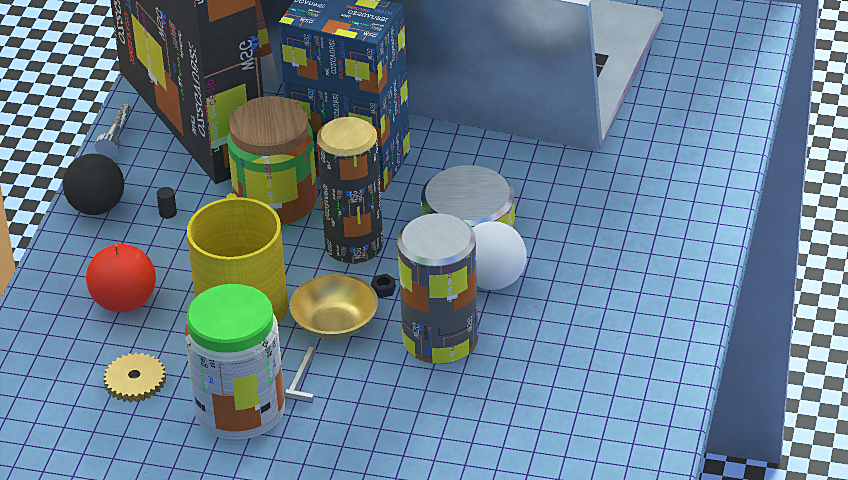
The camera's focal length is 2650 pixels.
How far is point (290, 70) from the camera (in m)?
2.40
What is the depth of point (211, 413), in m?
2.20
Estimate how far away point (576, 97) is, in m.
2.44
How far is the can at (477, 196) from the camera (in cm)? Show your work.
Actual size: about 8.4 cm
Opposite edges: (421, 196), (514, 196)
Apparent size = 514 - 421 = 93 px
Depth = focal length * actual size / apparent size = 2650 * 8.4 / 93 = 239.4 cm
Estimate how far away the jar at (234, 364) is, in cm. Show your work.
Actual size: about 13.1 cm
Opposite edges: (226, 284), (242, 438)
Apparent size = sqrt((242 - 226)^2 + (438 - 284)^2) = 155 px
Depth = focal length * actual size / apparent size = 2650 * 13.1 / 155 = 224.0 cm
